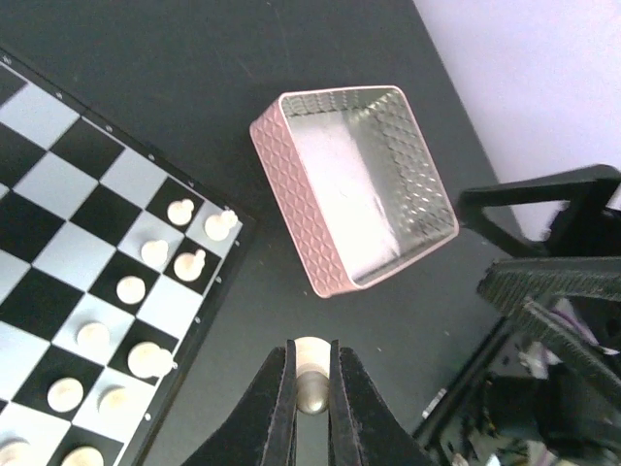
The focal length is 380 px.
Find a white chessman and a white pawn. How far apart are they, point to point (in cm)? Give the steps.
White chessman: at (218, 223), depth ≈ 27.7 cm
White pawn: at (179, 209), depth ≈ 25.9 cm
Gap in the image plane ≈ 2.4 cm
Depth gap = 27.7 - 25.9 = 1.8 cm
Straight-line distance = √(gap in the image plane² + depth gap²) = √(2.4² + 1.8²) = 3.0 cm
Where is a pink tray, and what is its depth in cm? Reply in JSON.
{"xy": [354, 179], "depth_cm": 39.6}
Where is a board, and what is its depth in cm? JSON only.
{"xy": [87, 193], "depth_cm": 23.5}
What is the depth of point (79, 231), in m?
0.227
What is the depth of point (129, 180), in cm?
25.2
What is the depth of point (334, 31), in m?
0.441
